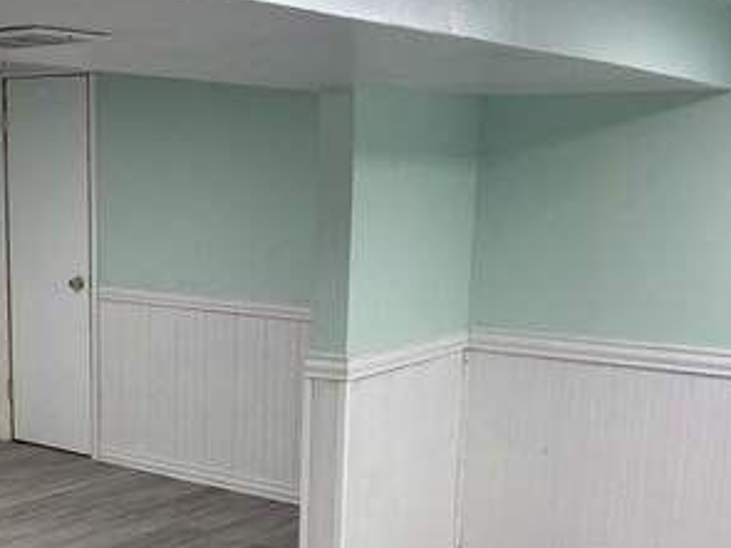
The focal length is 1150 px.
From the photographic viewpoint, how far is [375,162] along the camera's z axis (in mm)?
3565

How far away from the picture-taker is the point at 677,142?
3.80 m

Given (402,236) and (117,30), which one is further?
(402,236)

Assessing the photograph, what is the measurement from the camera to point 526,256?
13.3ft

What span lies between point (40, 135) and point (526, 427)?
2.97m

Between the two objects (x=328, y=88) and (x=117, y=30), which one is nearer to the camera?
(x=117, y=30)

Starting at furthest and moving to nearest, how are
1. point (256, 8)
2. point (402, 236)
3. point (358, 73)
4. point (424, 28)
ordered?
point (402, 236), point (358, 73), point (424, 28), point (256, 8)

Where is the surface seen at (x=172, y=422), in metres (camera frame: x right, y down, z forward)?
(-0.91, 0.70, 5.34)

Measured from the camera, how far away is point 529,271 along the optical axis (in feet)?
13.3

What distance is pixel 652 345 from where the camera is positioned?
383 centimetres

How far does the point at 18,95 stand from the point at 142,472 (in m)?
1.99

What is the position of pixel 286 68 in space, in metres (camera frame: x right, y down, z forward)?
(-0.20, -0.51, 2.96)

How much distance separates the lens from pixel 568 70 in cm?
306

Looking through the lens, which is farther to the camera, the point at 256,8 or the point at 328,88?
the point at 328,88

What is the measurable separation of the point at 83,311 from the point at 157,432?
0.73 metres

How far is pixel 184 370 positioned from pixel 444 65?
2741 mm

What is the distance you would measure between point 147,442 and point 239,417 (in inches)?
23.0

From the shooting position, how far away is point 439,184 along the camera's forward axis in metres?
3.91

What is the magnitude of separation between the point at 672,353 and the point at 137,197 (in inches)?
104

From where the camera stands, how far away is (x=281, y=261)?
499 cm

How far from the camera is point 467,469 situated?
4.14m

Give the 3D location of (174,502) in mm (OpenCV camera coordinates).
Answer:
(-834, 1001, 4936)

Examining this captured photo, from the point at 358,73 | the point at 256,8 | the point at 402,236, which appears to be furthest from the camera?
the point at 402,236
